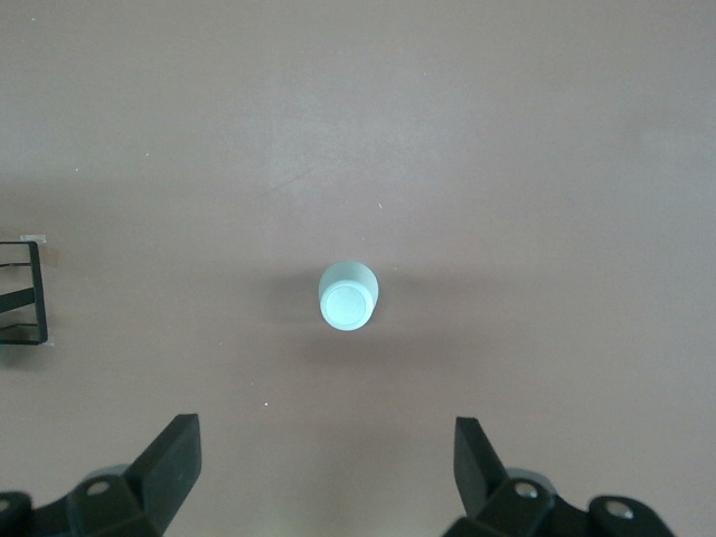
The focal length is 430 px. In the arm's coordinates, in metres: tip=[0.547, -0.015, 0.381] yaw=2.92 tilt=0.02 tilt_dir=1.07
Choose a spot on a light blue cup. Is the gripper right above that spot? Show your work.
Light blue cup: at (349, 284)
Where the gripper would land: (349, 289)
Offset right in the picture: about 0.001 m
Offset up in the picture: about 0.006 m
Picture right, in the arm's axes = (cos(yaw), sin(yaw)) = (cos(2.92), sin(2.92)) = (-0.976, 0.220)
Picture up, in the arm's axes = (-sin(yaw), cos(yaw)) = (-0.220, -0.976)
Move = offset right * picture right + offset up * picture up = 0.001 * (-0.976, 0.220) + 0.006 * (-0.220, -0.976) = (-0.002, -0.006) m
Target = tip + move = (0.547, -0.015) + (-0.002, -0.006) = (0.545, -0.021) m
Distance to move = sqrt((-0.002)^2 + (-0.006)^2) = 0.006 m
Lined up (within 0.02 m)? 0.006 < 0.02, so yes
